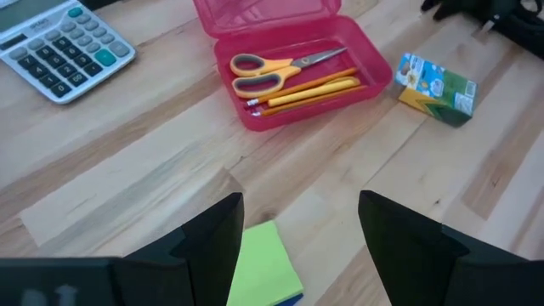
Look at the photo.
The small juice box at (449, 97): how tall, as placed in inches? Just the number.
1.3
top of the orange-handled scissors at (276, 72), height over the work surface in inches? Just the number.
0.6
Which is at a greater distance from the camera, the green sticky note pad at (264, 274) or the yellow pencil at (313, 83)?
yellow pencil
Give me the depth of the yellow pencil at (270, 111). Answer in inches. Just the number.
14.2
